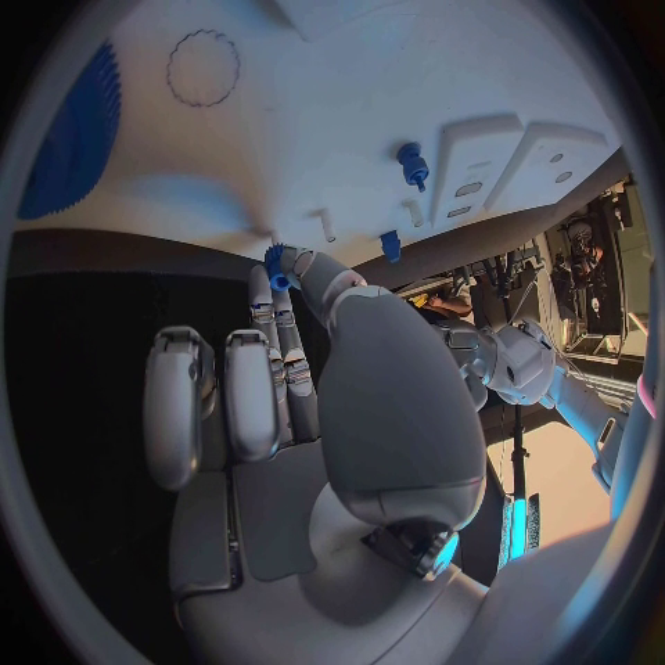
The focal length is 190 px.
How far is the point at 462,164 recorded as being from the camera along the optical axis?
81 mm

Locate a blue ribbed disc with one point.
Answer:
[76,132]

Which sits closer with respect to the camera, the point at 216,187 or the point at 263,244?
the point at 216,187

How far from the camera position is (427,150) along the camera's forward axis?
0.081 m

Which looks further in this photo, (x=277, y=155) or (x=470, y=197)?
(x=470, y=197)

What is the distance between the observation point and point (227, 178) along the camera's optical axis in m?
0.073

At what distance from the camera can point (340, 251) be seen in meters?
0.208

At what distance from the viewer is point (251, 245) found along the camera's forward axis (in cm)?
14.2

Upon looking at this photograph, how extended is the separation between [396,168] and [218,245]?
13.4cm

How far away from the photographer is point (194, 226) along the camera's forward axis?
0.306 feet

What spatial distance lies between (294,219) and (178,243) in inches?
3.36

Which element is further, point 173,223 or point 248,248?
point 248,248

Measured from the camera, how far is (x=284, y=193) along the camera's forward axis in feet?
0.323

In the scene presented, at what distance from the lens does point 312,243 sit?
0.561ft

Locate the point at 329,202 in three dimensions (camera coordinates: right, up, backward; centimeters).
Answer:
(0.1, 7.3, -12.0)

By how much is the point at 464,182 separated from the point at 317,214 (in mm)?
114

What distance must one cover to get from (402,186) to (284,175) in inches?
3.33

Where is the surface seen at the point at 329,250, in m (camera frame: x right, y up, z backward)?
(0.002, 0.072, -0.196)
